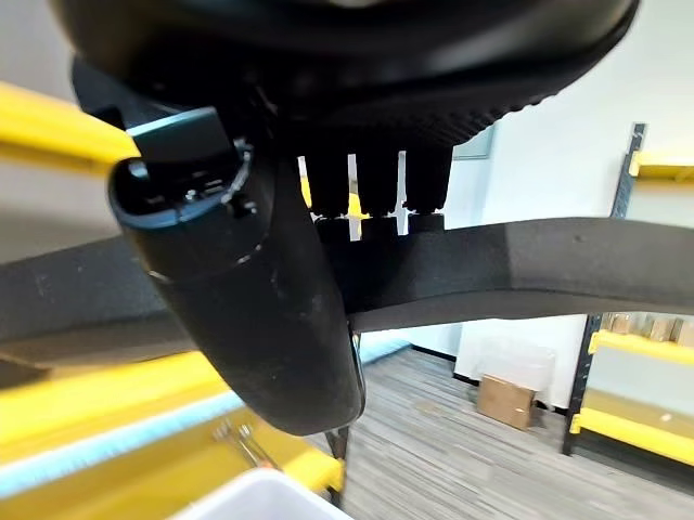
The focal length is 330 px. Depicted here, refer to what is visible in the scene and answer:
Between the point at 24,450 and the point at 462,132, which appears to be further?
the point at 24,450

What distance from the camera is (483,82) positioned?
50 mm

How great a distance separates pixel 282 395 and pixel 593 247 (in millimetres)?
89

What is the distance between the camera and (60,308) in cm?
9.9

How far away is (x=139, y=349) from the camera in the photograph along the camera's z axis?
0.10m

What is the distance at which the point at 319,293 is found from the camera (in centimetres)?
6.6

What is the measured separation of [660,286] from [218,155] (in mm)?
109

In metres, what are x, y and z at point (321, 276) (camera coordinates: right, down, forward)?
(-0.005, 0.002, 0.067)

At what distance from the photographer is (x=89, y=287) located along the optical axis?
0.10 m

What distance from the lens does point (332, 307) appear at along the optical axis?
69 millimetres

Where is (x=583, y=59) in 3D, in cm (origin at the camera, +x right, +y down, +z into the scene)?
(3.4, -3.0, 4.7)

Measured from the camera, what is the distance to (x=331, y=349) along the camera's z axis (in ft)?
0.23

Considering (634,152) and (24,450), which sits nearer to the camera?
(24,450)

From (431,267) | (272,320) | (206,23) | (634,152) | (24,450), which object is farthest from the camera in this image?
(634,152)

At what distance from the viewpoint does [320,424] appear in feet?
0.28

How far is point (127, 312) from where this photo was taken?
3.85 inches

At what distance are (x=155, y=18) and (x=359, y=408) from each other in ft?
0.30

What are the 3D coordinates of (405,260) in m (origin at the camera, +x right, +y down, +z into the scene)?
(0.016, -0.002, 0.090)

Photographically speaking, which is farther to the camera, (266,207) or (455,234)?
(455,234)

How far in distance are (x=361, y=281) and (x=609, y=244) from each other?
67 mm

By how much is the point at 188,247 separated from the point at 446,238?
2.64 inches

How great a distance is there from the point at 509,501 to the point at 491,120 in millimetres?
1597

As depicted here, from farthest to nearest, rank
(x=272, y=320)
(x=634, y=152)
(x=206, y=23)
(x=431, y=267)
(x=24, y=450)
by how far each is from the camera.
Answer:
(x=634, y=152)
(x=24, y=450)
(x=431, y=267)
(x=272, y=320)
(x=206, y=23)
